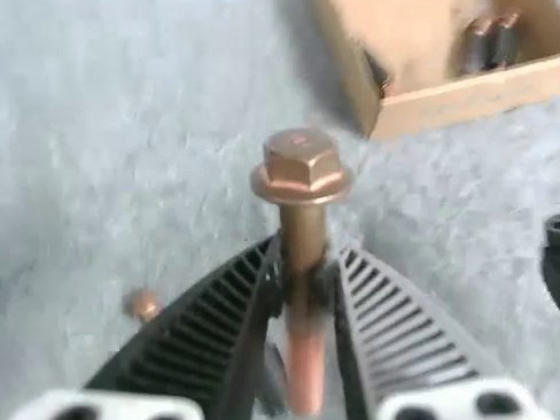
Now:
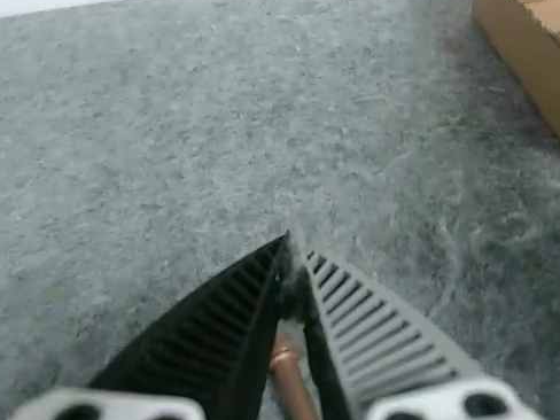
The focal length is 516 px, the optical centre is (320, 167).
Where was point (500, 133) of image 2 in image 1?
[316, 109]
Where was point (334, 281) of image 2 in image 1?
on the gripper
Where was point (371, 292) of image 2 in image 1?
on the gripper
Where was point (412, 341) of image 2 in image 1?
on the gripper
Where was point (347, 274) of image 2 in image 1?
on the gripper
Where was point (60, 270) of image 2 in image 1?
out of view
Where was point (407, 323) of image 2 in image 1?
on the gripper
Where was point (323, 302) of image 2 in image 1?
on the gripper
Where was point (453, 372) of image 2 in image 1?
on the gripper
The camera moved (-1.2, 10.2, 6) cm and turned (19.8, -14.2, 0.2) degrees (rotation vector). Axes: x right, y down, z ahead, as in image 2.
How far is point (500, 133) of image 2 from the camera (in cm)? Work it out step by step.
Match in image 1: (316, 109)
Lens distortion: small
With the camera's turn undone = (316, 109) rotated by (-19.8, 14.2, -0.2) degrees = (449, 292)
Disparity in y = 292 − 133 = 159 px
Pixels from centre = 292 − 167 = 125 px
Depth = (focal length × move down − pixels from centre × move ahead) ÷ disparity = (516 × 10.2 − 125 × 6) ÷ 159 = (5263.2 − 750) ÷ 159 = 4513.2 ÷ 159 = 28.4 cm
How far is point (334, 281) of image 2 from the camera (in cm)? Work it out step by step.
Match in image 1: it moves with the camera, so can't triangulate
Depth by eye ≈ 10.5 cm
